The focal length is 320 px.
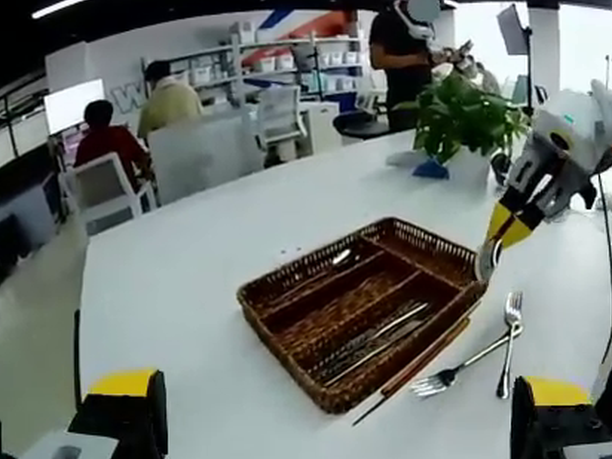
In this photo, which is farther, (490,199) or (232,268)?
(490,199)

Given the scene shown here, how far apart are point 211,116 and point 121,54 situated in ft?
15.112

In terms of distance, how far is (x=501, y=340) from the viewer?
358 mm

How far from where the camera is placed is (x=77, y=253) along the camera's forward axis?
2.496 m

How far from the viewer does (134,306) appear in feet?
1.802

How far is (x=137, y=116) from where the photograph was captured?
14.766ft

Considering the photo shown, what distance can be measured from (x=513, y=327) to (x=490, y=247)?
0.652ft

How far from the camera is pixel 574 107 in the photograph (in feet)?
0.573

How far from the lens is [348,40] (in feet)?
17.041

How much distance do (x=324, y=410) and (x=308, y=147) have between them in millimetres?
3159

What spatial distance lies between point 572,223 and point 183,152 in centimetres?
135.4

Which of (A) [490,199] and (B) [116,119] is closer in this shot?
(A) [490,199]

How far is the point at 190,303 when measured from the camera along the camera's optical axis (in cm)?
54.3

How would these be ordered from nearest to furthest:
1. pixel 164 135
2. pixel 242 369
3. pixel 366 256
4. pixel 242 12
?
pixel 242 369
pixel 366 256
pixel 164 135
pixel 242 12

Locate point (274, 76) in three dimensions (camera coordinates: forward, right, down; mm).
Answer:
(5039, -620, -2677)

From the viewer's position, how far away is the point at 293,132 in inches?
121.31

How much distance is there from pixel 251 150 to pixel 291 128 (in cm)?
190.0

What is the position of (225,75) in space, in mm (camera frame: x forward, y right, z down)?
(4787, -1450, -2617)

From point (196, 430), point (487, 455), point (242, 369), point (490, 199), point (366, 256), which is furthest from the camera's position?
point (490, 199)

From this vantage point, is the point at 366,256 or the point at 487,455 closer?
the point at 487,455

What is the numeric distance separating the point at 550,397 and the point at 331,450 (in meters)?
0.286

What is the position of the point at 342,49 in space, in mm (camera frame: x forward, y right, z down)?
(5268, 613, -3442)

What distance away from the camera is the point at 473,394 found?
30.0cm
